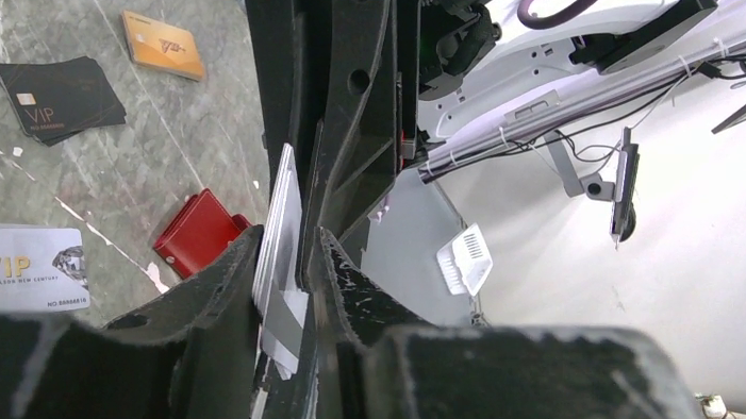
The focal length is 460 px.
(1) how far forward along the gripper's axis is the red card holder seen at (x=203, y=228) relative to the finger tips
Tell me briefly.
Solution: About 5.4in, forward only.
(2) Is the red card holder seen at (x=203, y=228) positioned to the left or right of the gripper in this frame? Tell me briefly.
Solution: I'd say left.
(3) How far is the black card seen at (x=65, y=102) from the end effector fingertips? Tell me briefly.
Solution: The gap is 10.7in.
